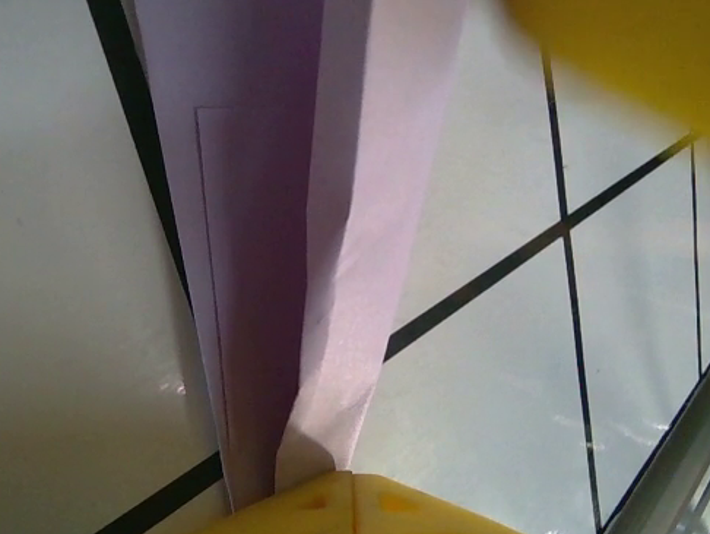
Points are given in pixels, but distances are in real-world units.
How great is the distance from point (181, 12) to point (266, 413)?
0.176 feet

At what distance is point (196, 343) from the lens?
75 millimetres

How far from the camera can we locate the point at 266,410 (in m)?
0.08

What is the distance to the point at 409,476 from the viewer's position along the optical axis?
0.355ft

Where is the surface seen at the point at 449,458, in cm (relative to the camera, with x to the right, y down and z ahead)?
(1.9, 3.9, 11.7)

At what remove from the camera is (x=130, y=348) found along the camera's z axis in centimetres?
6.9

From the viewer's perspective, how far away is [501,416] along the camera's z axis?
0.13 m

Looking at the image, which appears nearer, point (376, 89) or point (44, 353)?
point (44, 353)

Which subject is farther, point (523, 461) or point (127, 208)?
point (523, 461)

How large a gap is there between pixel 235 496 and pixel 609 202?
132 mm

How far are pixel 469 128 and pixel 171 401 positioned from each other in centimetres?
7.7

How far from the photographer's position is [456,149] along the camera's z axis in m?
0.11

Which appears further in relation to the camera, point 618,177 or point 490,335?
point 618,177

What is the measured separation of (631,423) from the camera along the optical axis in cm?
18.7

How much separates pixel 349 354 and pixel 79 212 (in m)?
0.04

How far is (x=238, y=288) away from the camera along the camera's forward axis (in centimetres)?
7.7

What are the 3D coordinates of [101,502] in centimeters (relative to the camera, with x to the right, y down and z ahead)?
(-3.1, 2.8, 6.7)
